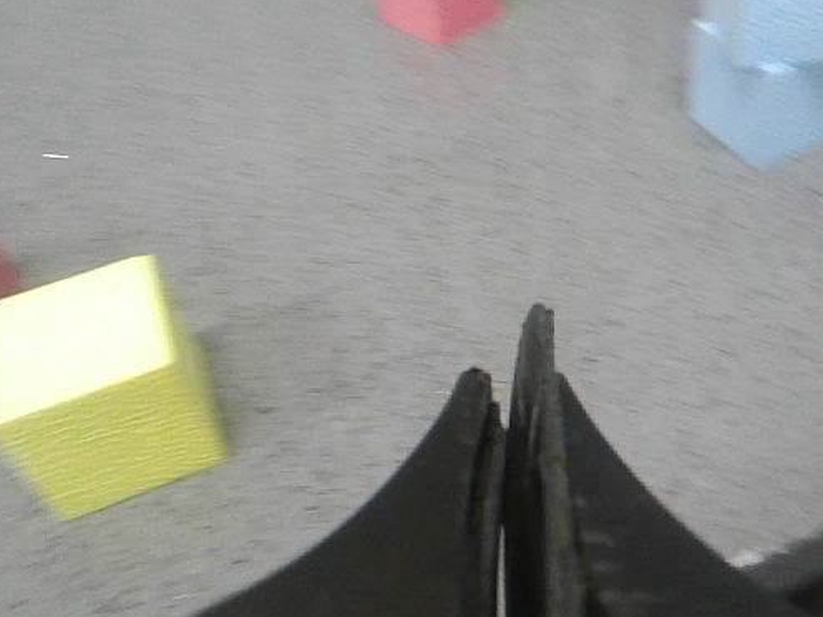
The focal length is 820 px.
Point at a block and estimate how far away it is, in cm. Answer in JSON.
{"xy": [100, 398], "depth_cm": 27.4}
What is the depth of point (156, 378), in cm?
27.9
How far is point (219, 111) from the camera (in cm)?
50.1
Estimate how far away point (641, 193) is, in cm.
42.6
